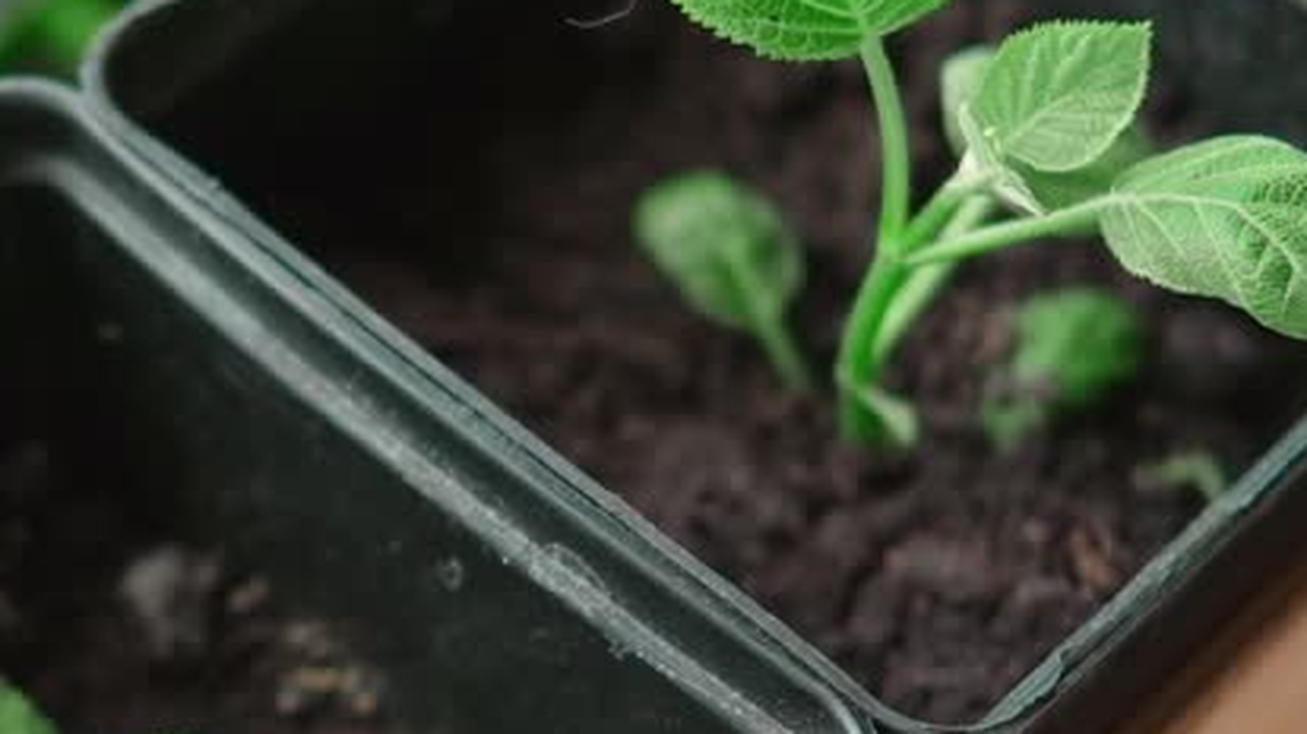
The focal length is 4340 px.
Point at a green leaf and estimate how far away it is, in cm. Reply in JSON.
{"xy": [1254, 235], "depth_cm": 27.5}
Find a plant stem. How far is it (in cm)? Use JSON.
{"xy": [884, 254], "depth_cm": 30.1}
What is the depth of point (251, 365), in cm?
30.4
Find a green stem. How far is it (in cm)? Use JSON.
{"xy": [890, 140], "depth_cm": 29.3}
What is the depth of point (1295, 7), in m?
0.33
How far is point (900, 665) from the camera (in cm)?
31.8
